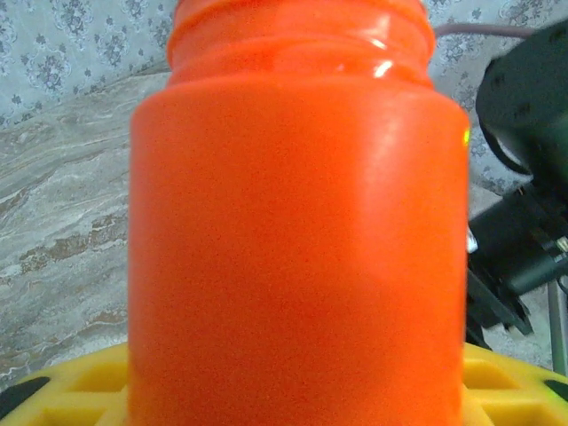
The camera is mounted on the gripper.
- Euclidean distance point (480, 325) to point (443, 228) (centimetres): 18.5
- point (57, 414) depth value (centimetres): 5.4
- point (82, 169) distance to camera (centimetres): 42.4
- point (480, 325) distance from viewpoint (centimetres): 20.0
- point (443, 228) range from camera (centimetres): 5.0
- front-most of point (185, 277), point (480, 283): point (185, 277)
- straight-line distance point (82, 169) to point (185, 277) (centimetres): 45.0
